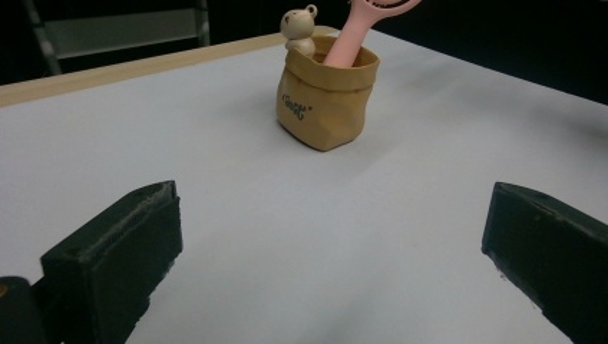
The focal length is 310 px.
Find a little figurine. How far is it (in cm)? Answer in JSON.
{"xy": [298, 17], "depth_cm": 24.1}
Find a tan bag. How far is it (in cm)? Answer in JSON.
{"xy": [323, 92], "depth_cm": 24.2}
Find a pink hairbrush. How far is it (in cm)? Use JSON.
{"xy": [340, 53], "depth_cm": 26.2}
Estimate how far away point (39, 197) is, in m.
0.201
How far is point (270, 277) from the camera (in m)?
0.179
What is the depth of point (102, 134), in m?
0.260
